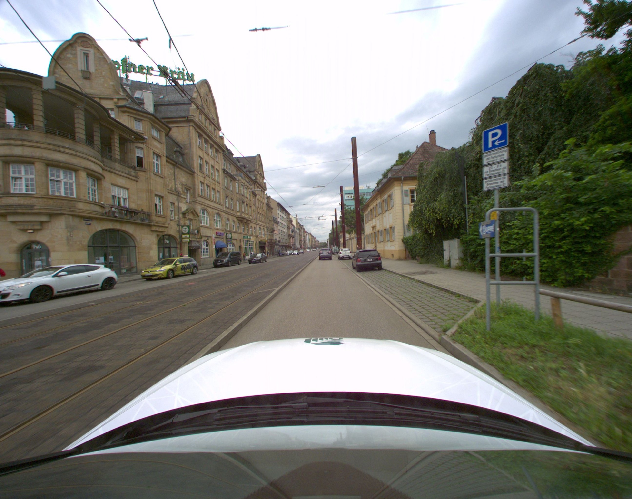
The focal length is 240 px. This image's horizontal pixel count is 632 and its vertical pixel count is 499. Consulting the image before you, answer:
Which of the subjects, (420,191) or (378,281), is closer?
(378,281)

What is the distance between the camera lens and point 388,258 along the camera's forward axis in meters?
24.0

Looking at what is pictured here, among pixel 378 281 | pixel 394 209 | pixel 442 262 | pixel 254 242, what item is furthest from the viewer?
pixel 254 242

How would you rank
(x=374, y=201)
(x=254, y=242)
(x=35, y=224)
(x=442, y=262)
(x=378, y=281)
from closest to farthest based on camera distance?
(x=378, y=281) → (x=442, y=262) → (x=35, y=224) → (x=374, y=201) → (x=254, y=242)

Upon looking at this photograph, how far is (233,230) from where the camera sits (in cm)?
4451

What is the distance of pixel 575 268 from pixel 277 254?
75190 millimetres

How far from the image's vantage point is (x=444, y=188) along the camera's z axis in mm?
12026

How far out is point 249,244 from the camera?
2195 inches

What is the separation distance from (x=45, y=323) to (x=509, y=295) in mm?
10907

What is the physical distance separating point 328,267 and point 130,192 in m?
18.3

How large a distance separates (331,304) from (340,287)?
9.60 ft

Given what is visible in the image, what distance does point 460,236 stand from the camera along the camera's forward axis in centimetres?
1117

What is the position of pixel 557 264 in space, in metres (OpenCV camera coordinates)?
(6.53, 0.46, 6.53)

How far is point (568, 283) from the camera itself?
651 cm

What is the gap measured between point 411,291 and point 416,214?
682 centimetres

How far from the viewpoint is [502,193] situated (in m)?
9.08

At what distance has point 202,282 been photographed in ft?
39.0

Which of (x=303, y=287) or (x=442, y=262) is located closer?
(x=303, y=287)

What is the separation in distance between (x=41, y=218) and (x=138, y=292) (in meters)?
11.4

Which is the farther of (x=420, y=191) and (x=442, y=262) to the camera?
(x=420, y=191)

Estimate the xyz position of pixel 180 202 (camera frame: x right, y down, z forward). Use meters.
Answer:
(-16.37, -5.32, 27.64)

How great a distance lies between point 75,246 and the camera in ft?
50.5

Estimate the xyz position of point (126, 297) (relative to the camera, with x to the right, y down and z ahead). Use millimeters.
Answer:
(-6929, 1750, 8440)
